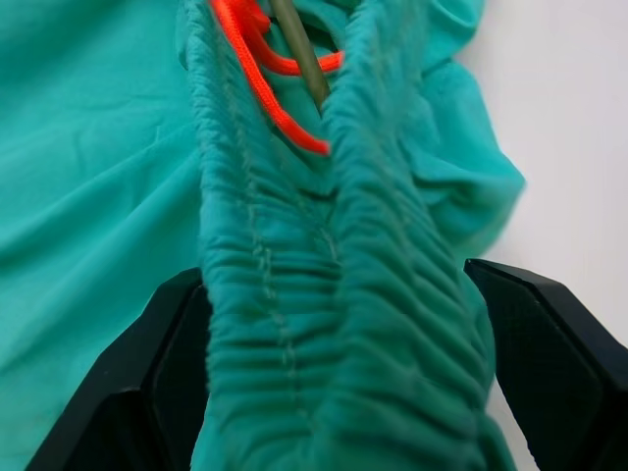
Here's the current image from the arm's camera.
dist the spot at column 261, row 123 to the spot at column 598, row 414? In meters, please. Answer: Around 0.083 m.
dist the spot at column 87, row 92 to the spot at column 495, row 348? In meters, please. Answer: Around 0.141 m.
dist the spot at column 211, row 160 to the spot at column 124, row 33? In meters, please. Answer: Around 0.087 m.
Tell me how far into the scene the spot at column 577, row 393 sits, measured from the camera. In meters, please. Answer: Somewhere near 0.063 m.
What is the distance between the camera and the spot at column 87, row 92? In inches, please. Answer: The camera is 4.9 in from the spot at column 87, row 92.
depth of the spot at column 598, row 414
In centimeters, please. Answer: That's 6.0 cm.
